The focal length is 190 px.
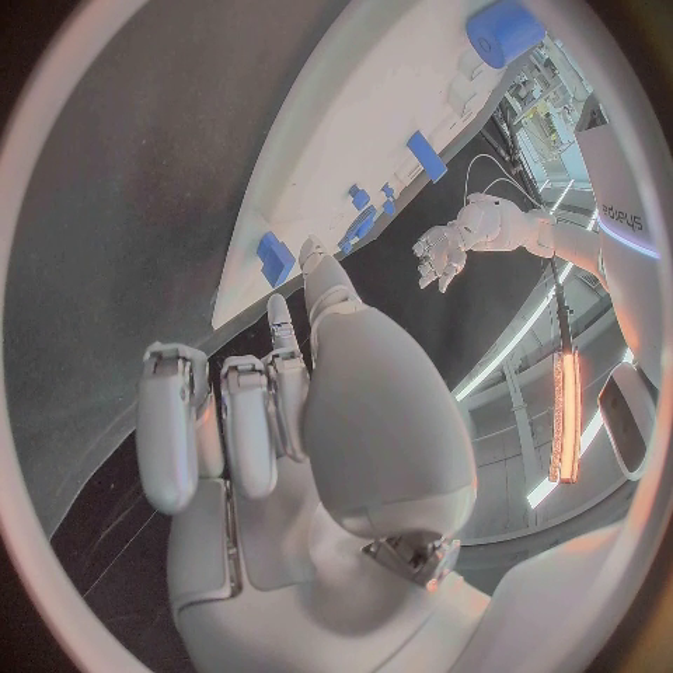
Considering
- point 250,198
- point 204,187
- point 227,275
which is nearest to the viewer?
point 204,187

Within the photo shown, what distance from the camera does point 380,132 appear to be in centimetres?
8.7

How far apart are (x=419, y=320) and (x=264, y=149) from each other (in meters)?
1.254

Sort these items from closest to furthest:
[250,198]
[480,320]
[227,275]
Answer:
[250,198] → [227,275] → [480,320]

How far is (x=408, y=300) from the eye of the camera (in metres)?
1.114

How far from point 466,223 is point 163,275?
47.0 centimetres

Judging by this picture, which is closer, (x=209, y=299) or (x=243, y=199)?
(x=243, y=199)

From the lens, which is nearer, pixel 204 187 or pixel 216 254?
pixel 204 187

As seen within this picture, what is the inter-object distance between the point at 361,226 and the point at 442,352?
4.122 feet

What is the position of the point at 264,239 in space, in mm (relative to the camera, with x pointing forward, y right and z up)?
(114, -44, 51)

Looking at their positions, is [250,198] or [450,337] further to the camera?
[450,337]

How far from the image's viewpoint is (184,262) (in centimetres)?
7.8

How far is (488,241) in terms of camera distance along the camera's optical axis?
30.8 cm

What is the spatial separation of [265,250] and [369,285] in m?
1.013

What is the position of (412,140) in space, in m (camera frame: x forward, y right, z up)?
(0.117, 0.069, 0.131)

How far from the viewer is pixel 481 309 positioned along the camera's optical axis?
111.2 centimetres

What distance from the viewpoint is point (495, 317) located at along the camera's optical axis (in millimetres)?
1122

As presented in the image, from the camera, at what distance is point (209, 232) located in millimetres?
79

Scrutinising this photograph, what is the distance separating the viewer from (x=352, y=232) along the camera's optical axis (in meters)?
0.276

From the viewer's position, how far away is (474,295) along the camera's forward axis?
1.082 meters

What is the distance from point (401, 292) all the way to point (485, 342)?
0.835 m

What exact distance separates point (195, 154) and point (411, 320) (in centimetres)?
125.0

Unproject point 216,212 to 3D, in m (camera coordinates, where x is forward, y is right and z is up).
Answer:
(0.073, -0.055, 0.047)
